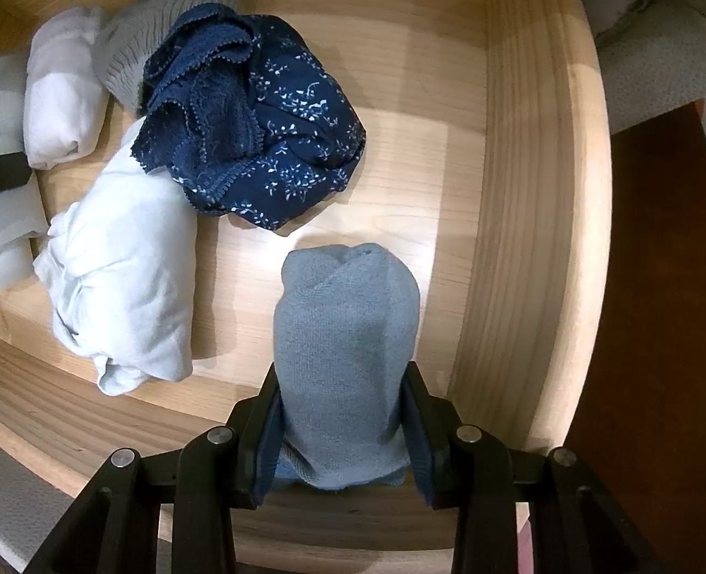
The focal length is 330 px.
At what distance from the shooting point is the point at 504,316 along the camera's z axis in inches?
4.21

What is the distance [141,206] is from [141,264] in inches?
0.83

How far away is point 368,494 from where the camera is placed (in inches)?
4.48

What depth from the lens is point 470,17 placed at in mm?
123

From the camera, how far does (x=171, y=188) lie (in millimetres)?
106

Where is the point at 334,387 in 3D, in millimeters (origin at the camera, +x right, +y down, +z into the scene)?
(-5, 29, 94)

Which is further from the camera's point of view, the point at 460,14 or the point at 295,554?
the point at 460,14

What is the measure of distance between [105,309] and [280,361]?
0.070 metres

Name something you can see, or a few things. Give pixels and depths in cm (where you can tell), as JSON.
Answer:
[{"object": "grey-blue rolled garment", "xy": [345, 352], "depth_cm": 9.4}, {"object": "wooden drawer", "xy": [524, 189]}]

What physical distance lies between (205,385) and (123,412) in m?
0.052

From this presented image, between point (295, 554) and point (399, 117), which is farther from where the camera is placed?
point (399, 117)

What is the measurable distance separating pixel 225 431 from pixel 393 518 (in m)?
0.073

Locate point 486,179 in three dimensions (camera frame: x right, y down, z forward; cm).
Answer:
(5.8, -4.7, 13.2)

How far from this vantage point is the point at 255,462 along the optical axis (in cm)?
6.8

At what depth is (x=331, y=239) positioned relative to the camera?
5.32 inches

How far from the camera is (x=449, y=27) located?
123 mm

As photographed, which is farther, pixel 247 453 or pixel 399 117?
pixel 399 117

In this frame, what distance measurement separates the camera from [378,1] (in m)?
0.119
